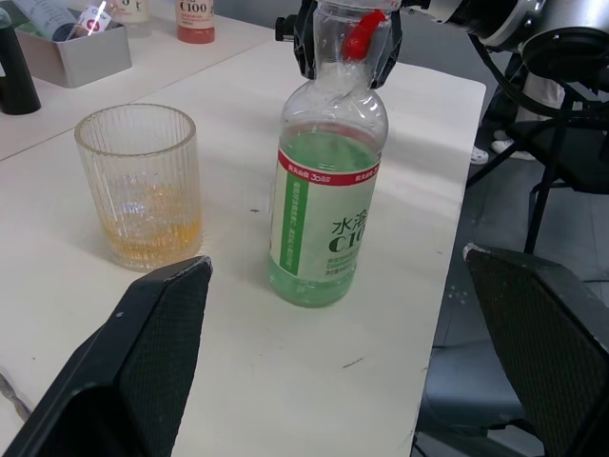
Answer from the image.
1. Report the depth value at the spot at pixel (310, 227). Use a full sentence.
Seen from the camera, the spot at pixel (310, 227) lies at a depth of 0.211 meters.
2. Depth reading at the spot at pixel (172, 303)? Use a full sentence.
From the viewpoint of this photo, the spot at pixel (172, 303) is 0.074 meters away.
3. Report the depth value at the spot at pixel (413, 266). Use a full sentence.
The distance from the camera to the spot at pixel (413, 266) is 0.298 meters.
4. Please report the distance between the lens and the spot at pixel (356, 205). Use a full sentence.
The scene depth at the spot at pixel (356, 205) is 0.208 meters.
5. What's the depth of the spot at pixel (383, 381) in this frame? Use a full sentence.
The picture puts the spot at pixel (383, 381) at a depth of 0.222 meters.
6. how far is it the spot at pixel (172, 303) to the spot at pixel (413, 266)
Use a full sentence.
The distance from the spot at pixel (172, 303) to the spot at pixel (413, 266) is 0.252 meters.
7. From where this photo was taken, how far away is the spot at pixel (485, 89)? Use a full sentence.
The camera is separated from the spot at pixel (485, 89) by 0.624 meters.
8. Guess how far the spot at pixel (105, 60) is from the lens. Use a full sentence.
Looking through the camera, the spot at pixel (105, 60) is about 0.477 meters away.
